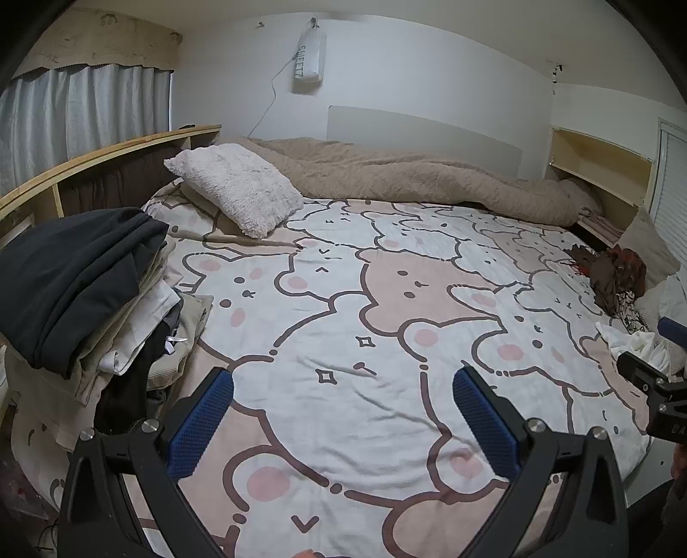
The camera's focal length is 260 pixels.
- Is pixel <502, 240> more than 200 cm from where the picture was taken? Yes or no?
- No.
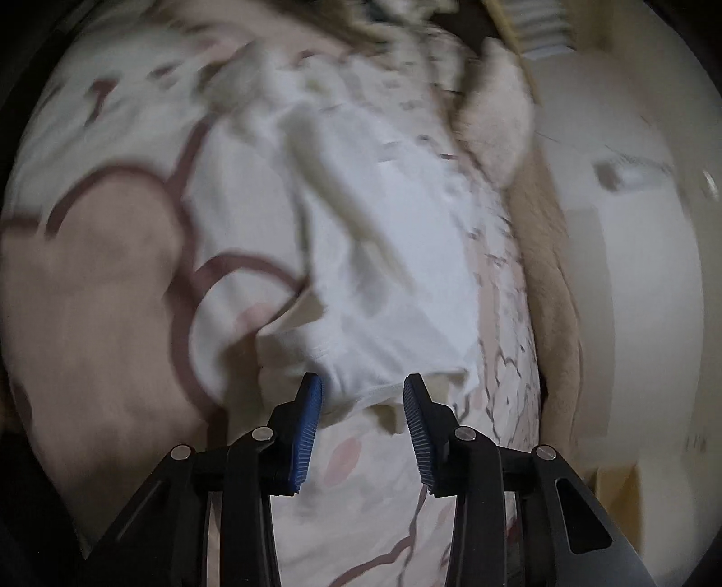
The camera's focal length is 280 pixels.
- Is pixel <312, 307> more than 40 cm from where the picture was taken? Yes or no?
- No.
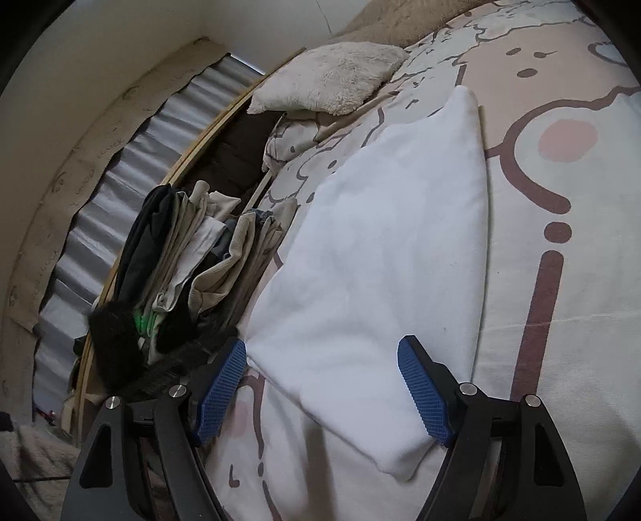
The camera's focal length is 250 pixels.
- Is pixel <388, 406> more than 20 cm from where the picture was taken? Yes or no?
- No.
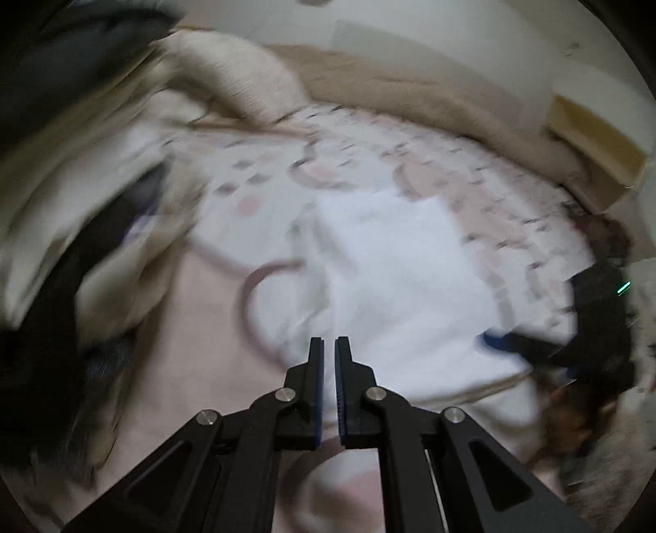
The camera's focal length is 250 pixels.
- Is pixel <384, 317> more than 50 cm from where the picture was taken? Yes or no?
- No.
